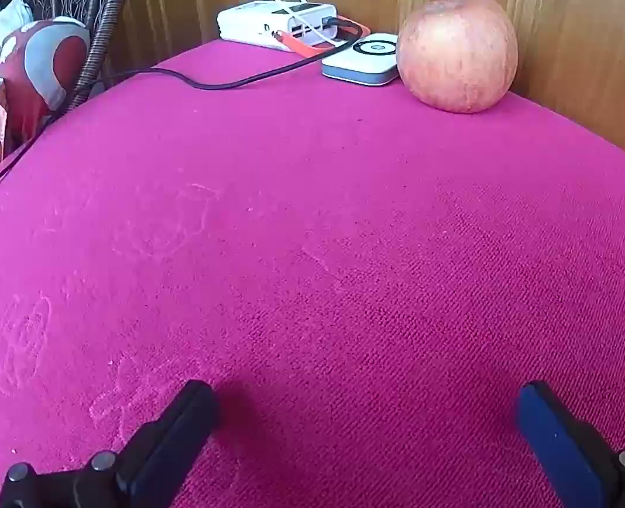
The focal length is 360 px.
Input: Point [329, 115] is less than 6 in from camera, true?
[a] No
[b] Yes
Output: [a]
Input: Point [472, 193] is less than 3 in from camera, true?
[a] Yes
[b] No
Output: [b]
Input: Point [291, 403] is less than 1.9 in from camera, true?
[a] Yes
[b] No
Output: [b]
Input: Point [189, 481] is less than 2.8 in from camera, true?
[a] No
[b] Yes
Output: [a]
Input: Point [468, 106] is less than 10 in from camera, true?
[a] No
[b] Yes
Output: [b]
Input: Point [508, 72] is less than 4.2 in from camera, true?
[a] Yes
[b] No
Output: [b]
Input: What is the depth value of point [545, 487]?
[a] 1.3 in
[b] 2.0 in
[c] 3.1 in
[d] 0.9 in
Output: [c]
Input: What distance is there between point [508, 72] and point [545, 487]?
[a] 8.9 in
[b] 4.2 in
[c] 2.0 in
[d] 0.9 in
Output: [a]
